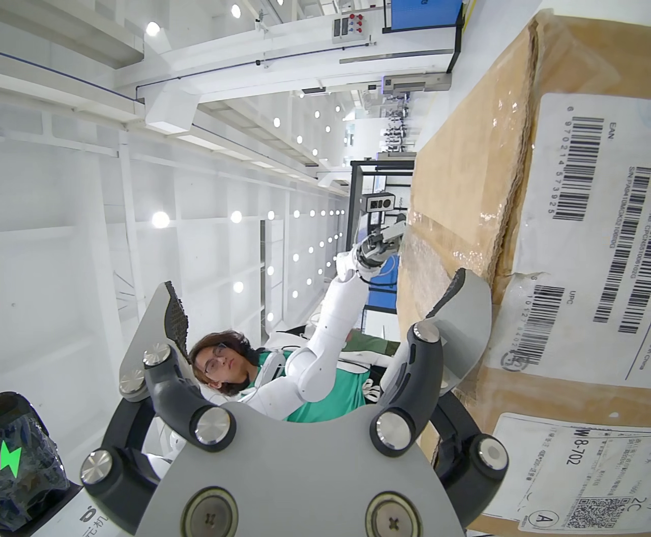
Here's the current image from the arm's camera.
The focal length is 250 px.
[request] Depth check: is the point at <85, 208> in front of the point at <262, 138> from the camera's point of view?
1) Yes
2) No
[reply] 1) Yes
[request] Depth check: is the point at <255, 59> in front of the point at <78, 268> from the camera's point of view?
1) Yes
2) No
[reply] 2) No
[request] How far is the point at <255, 59> to the point at <119, 82>?
1) 1.9 m
2) 4.0 m
[reply] 1) 1.9 m
[request] The point at <149, 201> from the point at <85, 208>, distance?
1) 1.4 m
2) 0.8 m
3) 2.5 m
[reply] 2) 0.8 m
[request] How far does the point at <214, 87> lie from the point of view of this shot?
1) 3.4 m
2) 6.4 m
[reply] 1) 3.4 m
[request] Between the point at <262, 138> and the point at <214, 87>, what's the distance?
1) 1.6 m
2) 0.9 m
[reply] 1) 1.6 m
